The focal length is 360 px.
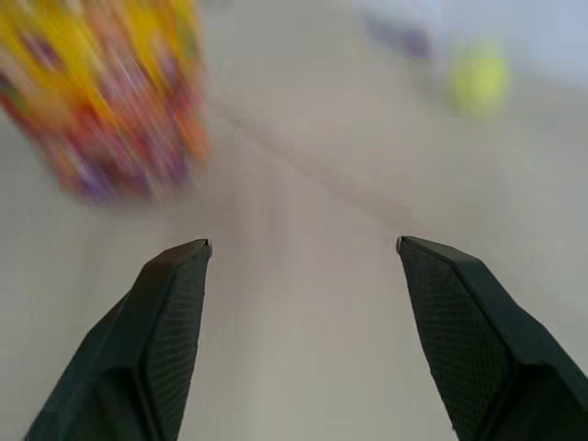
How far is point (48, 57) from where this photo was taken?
19.2cm

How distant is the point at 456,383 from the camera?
7.2cm

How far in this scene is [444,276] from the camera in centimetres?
7.6

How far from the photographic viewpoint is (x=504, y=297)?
67 millimetres

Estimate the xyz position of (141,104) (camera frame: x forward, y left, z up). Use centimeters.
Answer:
(23.2, 9.5, 7.5)

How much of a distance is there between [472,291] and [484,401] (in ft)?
0.06

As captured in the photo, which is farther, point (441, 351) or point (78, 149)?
point (78, 149)

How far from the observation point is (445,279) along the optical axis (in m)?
0.08

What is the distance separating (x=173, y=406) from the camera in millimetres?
70

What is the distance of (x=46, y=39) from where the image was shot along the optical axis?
18.6 centimetres

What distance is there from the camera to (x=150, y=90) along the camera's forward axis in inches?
9.03

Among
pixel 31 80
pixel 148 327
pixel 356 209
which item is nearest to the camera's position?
pixel 148 327

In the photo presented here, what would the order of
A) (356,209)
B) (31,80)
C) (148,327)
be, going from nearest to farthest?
(148,327) < (31,80) < (356,209)

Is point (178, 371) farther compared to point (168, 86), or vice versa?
point (168, 86)

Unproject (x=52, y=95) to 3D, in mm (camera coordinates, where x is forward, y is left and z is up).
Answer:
(209, 137, 73)

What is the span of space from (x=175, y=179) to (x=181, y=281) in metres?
0.24

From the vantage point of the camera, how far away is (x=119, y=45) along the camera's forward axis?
200 millimetres

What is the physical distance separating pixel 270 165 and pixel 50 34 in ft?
0.59

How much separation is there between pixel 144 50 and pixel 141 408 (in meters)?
0.21

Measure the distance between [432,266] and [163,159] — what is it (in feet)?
0.78

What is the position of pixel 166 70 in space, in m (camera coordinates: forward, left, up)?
(0.231, 0.078, 0.096)

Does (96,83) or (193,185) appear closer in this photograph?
(96,83)

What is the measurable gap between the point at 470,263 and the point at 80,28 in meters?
0.21
